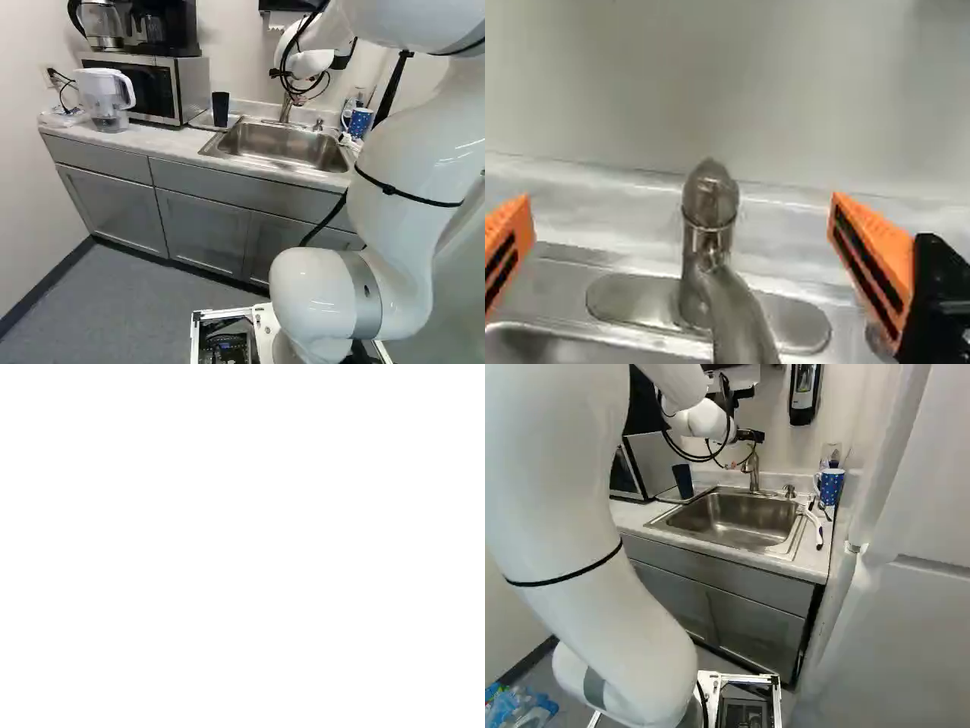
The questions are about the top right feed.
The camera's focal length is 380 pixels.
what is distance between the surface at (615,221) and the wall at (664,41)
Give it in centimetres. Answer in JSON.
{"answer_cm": 24.2}
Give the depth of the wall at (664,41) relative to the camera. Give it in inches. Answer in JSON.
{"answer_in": 13.1}
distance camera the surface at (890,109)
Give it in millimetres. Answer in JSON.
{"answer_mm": 373}
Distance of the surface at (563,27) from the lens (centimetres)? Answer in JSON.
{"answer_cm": 32.5}
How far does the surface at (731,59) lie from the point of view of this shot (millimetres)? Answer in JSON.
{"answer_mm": 341}
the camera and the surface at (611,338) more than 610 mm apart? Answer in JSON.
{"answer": false}
